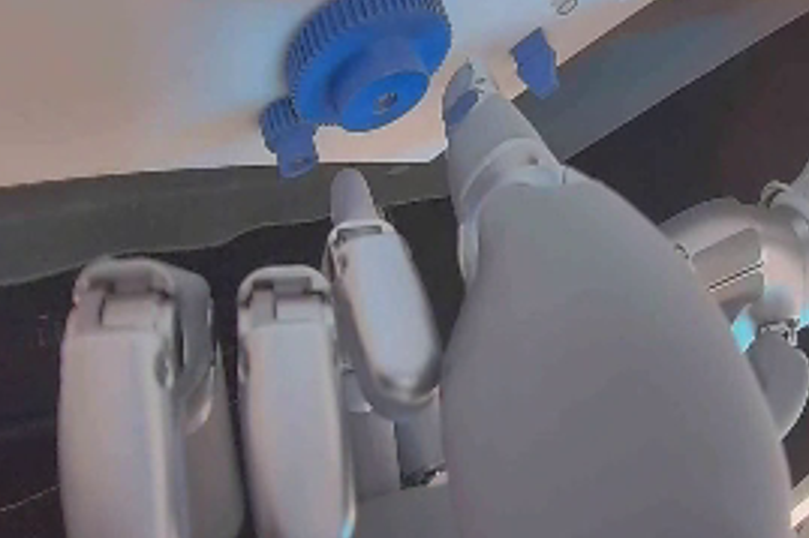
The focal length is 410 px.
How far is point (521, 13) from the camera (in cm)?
18.8
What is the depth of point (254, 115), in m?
0.157
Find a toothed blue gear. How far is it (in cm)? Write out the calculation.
Pixel: (368, 55)
Endpoints: (292, 94), (448, 16)
Size in the image = √((448 − 292)² + (94 − 16)²) = 174 px
Real size ≈ 6.0 cm
Depth = focal length × real size / size in the image = 410 × 6.0 / 174 = 14.1 cm
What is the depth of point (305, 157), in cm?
16.5
